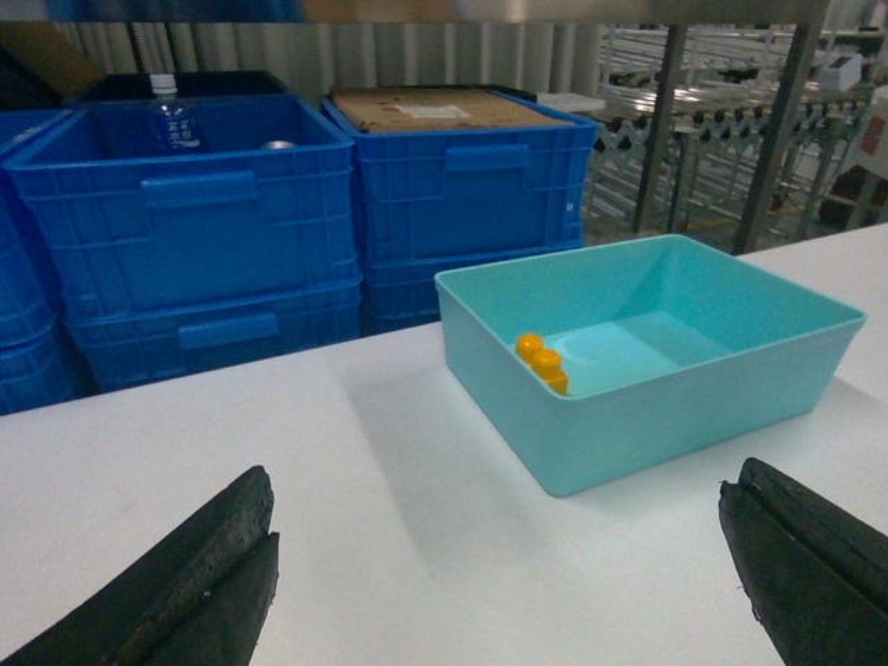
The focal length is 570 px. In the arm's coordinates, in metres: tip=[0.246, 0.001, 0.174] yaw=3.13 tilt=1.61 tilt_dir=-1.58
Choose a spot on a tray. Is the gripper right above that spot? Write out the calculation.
Tray: at (666, 403)
Spot straight below the gripper: below the image
Gap right in the image ~ 0.146 m
Gap up in the image ~ 0.261 m
Image right, in the arm's axes = (cos(yaw), sin(yaw)) = (cos(3.13), sin(3.13)) = (-1.000, 0.012)
Image up, in the arm's axes = (-sin(yaw), cos(yaw)) = (-0.012, -1.000)
Move = gap right * image right + gap up * image up = 0.146 * (-1.000, 0.012) + 0.261 * (-0.012, -1.000) = (-0.149, -0.259) m
New position = tip + move = (0.246, 0.001) + (-0.149, -0.259) = (0.097, -0.258) m
Distance to move = sqrt((-0.149)**2 + (-0.259)**2) = 0.299 m
Lined up (within 0.02 m)? 0.299 >= 0.02, so no
